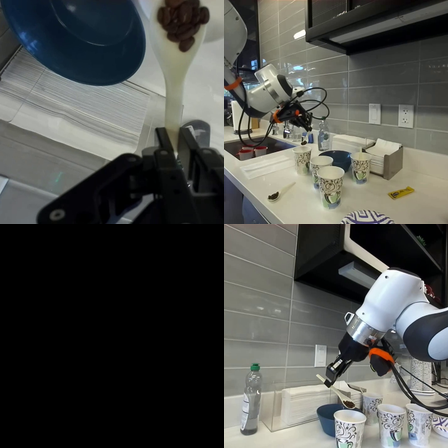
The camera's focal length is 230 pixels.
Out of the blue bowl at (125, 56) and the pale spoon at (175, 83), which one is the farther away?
The blue bowl, I'd say.
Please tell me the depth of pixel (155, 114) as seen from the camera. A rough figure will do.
Estimated at 43 cm.
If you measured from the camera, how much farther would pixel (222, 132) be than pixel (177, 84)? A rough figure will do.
Close to 30 cm.
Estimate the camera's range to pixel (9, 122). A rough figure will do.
Roughly 41 cm.
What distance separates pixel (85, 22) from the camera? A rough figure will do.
Maybe 33 cm.
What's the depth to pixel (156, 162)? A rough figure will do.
I'd estimate 11 cm.
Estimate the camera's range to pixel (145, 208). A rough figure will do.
Roughly 9 cm.
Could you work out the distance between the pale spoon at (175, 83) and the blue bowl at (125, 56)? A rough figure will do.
Estimated: 17 cm.
